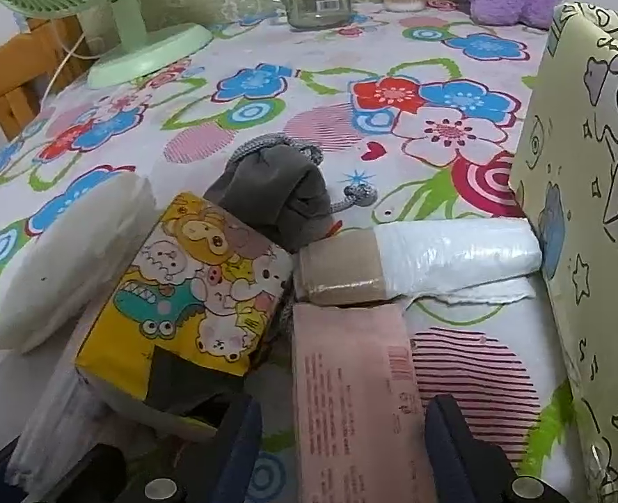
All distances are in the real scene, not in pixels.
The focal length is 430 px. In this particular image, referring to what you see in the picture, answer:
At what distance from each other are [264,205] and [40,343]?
129mm

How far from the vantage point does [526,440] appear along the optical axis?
11.1 cm

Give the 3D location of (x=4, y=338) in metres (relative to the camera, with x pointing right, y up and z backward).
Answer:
(-0.141, -0.035, -0.158)

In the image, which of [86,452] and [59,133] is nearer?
[86,452]

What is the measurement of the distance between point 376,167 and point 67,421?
186 mm

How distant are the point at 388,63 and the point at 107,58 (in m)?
0.383

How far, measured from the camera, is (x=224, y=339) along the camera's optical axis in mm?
128

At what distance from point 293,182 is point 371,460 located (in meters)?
0.098

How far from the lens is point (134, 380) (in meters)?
0.109

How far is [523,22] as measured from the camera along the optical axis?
1.365ft

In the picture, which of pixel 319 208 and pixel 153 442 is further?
pixel 319 208

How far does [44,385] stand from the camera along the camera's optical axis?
0.515 ft

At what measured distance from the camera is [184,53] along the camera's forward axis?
18.13 inches

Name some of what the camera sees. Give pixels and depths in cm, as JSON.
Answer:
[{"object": "flat pink packet", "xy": [363, 435], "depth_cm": 11.2}, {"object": "yellow cartoon tissue pack", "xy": [189, 302], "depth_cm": 12.9}, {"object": "white padded pack", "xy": [450, 260], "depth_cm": 14.9}]

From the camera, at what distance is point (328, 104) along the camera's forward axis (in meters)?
0.289

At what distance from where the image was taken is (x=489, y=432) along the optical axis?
116 mm

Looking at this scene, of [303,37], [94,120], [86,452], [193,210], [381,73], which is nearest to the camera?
[86,452]

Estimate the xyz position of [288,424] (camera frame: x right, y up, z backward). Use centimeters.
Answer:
(-0.7, -5.5, -13.0)
